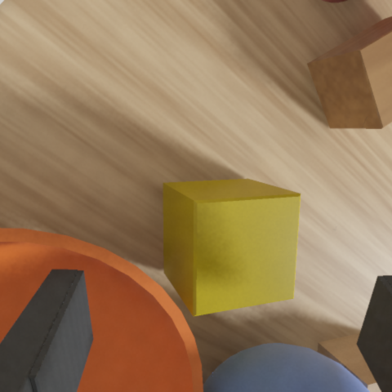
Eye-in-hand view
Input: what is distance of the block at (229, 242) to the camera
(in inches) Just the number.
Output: 3.6
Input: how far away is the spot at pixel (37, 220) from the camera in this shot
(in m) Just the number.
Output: 0.104
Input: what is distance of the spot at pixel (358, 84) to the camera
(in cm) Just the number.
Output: 11.1
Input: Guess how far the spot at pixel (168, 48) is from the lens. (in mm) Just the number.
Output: 109
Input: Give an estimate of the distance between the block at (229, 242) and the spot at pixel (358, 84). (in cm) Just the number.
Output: 6.6
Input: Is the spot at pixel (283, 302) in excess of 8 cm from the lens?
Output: Yep
